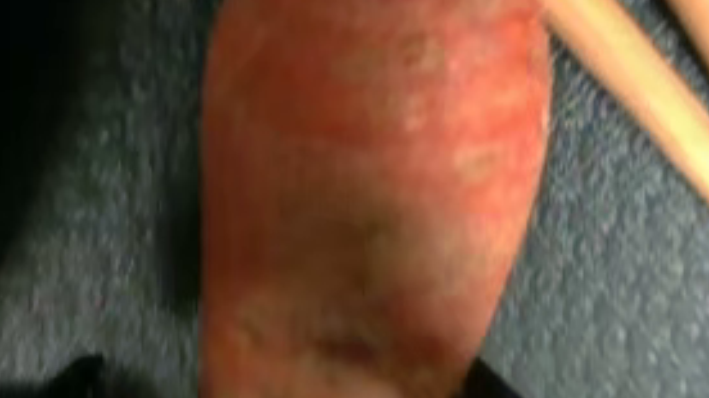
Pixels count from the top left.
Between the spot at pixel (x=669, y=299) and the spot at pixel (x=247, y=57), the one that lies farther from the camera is the spot at pixel (x=669, y=299).
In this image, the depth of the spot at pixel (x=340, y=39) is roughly 6.2 centimetres.
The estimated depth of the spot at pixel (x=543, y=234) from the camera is 10.4 centimetres.
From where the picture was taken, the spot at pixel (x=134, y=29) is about 8.7 centimetres away.
